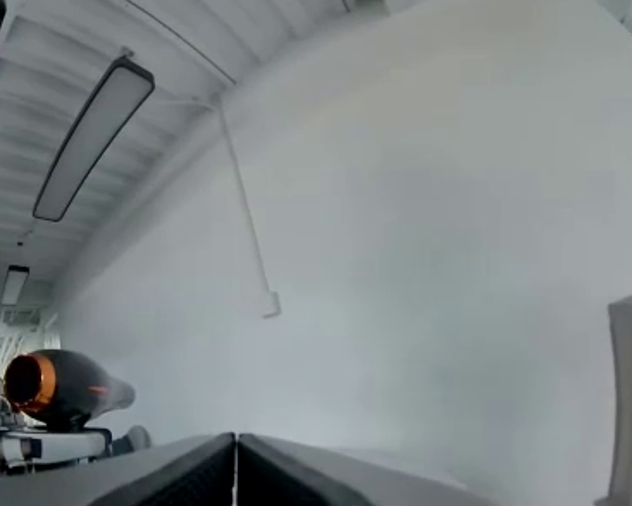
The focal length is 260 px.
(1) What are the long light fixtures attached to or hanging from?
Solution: The white ceiling
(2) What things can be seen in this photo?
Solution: Hair dryer, ceiling lights, white wall, conduit, gripper
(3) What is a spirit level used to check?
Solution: Whether a surface is level
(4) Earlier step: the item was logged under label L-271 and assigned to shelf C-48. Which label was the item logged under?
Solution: L-271
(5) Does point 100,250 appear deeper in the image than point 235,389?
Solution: yes
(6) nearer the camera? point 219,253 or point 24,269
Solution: point 219,253
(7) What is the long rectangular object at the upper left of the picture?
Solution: A ceiling light
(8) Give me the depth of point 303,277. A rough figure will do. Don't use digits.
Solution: ninety-seven centimetres
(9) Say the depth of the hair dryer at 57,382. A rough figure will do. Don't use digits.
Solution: fourteen centimetres
